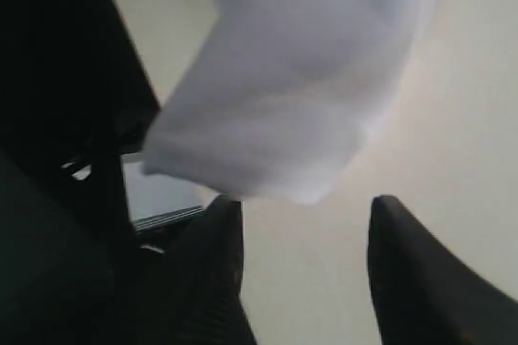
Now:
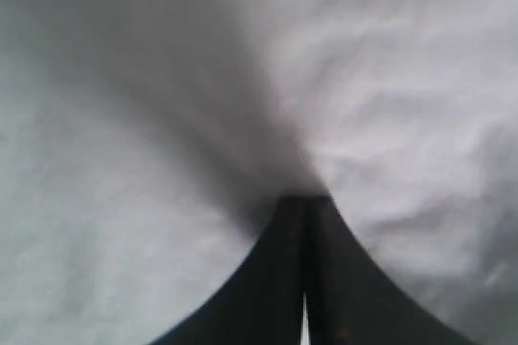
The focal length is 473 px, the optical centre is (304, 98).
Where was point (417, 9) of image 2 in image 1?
out of view
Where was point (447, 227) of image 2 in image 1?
out of view
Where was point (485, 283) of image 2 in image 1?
out of view
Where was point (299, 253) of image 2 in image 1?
on the gripper
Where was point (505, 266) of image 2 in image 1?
out of view
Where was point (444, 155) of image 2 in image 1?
out of view
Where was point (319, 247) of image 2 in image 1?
on the gripper
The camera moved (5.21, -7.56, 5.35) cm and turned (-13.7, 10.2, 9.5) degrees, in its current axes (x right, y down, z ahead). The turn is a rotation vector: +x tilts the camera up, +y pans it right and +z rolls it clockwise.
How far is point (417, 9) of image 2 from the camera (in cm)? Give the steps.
In image 1: out of view, so can't triangulate
Estimated depth ≈ 11.0 cm
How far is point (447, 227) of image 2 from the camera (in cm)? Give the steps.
In image 1: out of view, so can't triangulate
Estimated depth ≈ 12.7 cm
